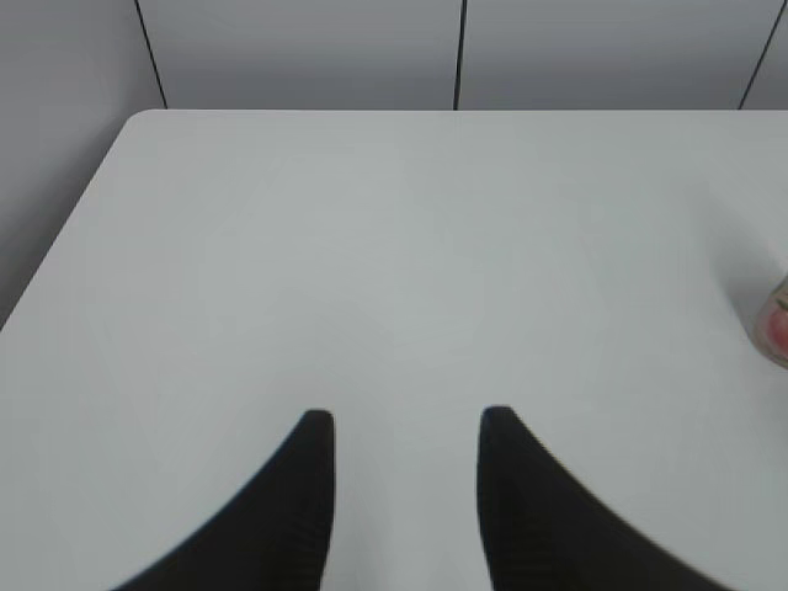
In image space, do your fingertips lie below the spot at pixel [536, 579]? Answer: no
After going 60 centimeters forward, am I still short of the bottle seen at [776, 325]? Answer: no
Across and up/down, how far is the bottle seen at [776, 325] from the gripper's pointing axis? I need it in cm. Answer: right 26.8 centimeters and down 11.4 centimeters
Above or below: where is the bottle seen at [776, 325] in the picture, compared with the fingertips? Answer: above
